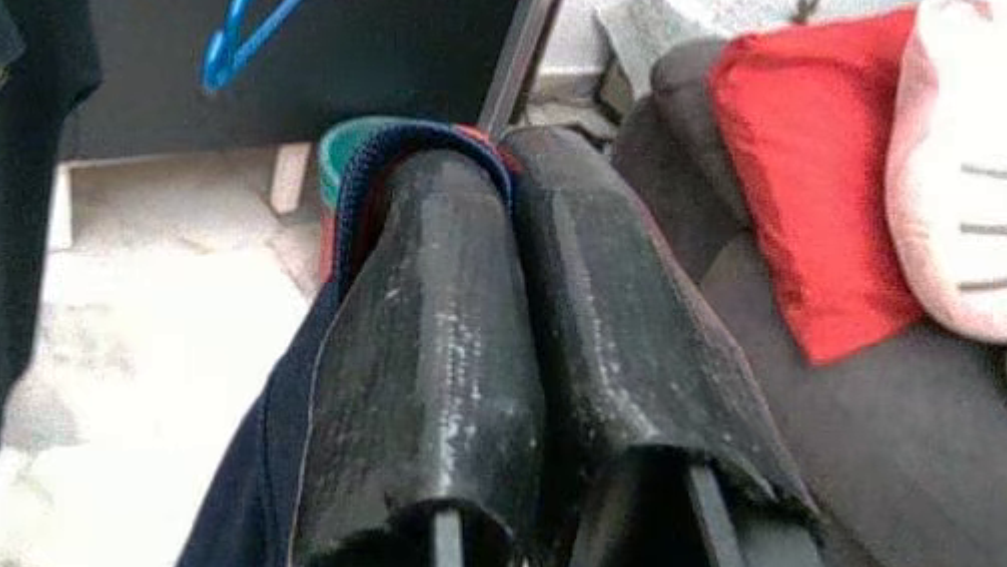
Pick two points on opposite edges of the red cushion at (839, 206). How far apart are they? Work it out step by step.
Actual span ≈ 32.0 cm
Edge pixels: (808, 27), (864, 345)
Span in the image = √((864 - 808)² + (345 - 27)²) = 323 px
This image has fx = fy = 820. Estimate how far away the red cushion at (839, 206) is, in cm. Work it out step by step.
Depth = focal length × actual span / span in the image = 820 × 32.0 / 323 = 81.2 cm
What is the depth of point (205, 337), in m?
1.12
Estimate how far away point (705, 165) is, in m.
0.92
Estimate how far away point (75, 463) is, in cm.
92.8
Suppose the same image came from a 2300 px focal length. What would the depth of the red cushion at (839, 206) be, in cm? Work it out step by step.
Depth = focal length × actual span / span in the image = 2300 × 32.0 / 323 = 227.9 cm
